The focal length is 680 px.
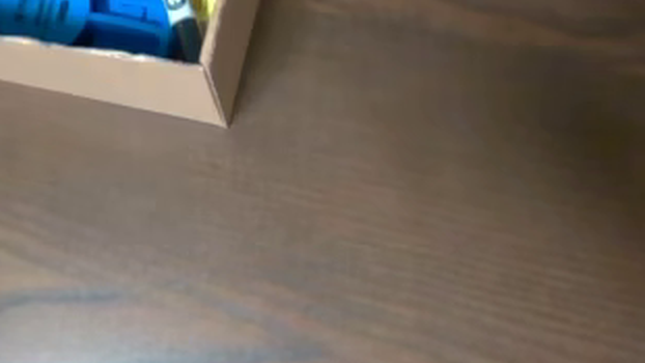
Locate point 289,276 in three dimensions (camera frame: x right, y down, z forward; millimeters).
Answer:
(-19, 51, 361)

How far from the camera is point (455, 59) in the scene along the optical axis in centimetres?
38.8

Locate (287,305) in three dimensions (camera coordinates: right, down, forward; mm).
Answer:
(-20, 66, 358)

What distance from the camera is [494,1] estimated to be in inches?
15.55

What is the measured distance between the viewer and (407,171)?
37.5 centimetres

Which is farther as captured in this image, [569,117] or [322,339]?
[569,117]

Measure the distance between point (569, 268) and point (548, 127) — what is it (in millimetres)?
74

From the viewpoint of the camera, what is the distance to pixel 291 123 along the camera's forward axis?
0.376 m

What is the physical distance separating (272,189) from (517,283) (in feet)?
0.439

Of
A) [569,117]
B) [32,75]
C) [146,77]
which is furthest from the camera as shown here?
[569,117]

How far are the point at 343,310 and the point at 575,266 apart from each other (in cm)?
11.8

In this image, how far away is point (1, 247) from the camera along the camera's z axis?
35.3 centimetres

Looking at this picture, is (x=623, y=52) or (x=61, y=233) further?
(x=623, y=52)

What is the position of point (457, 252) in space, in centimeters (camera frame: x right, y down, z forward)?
(6.7, 3.7, 36.9)

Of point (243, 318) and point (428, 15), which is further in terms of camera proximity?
point (428, 15)

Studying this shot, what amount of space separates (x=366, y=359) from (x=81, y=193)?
17.8 cm

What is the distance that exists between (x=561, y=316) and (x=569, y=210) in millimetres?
54

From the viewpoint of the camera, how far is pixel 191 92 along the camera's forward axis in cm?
31.4

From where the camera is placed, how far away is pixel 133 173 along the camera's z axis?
1.199ft

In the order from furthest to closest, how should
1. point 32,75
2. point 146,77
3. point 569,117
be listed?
point 569,117 > point 32,75 > point 146,77

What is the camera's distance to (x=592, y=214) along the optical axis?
37.7 cm

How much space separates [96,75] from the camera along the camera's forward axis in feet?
1.027

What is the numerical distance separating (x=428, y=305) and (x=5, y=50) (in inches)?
9.66
